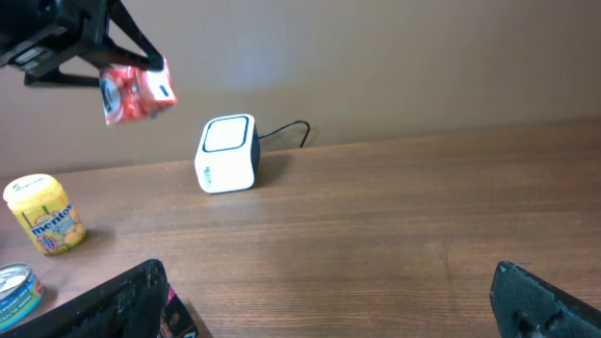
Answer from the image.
The gap between the jaw tips and the can near (22, 289) is about 43.0 centimetres.
